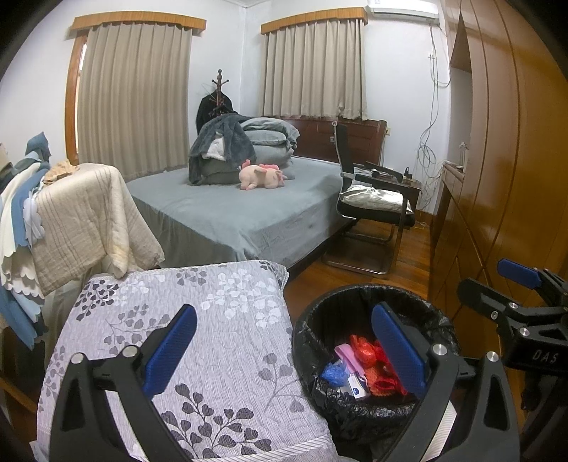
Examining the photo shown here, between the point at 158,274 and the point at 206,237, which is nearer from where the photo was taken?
the point at 158,274

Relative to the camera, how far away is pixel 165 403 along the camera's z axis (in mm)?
237

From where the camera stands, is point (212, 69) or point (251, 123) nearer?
point (251, 123)

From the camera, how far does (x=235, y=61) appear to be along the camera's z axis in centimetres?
244.5

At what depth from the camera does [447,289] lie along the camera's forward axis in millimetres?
770

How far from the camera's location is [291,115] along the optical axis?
8.214ft

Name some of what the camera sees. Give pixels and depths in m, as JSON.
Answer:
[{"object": "trash bin", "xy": [369, 355], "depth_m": 0.396}, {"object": "floral quilt", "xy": [219, 348], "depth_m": 0.353}]

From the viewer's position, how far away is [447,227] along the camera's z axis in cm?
115.7

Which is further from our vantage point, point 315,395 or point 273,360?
point 273,360

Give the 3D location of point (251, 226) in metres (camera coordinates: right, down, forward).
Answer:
(-0.135, -0.062, 0.887)

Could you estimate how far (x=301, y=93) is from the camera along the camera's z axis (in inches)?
89.55

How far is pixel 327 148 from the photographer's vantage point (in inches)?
95.19

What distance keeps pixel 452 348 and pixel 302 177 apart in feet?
5.179

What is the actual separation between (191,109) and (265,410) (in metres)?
3.136

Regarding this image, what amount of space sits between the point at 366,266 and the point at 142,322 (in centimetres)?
135.4

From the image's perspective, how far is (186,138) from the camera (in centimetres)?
242.1

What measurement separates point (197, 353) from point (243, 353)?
0.087 m

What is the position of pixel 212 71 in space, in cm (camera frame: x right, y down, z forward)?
(-101.0, -240.4, 224.9)
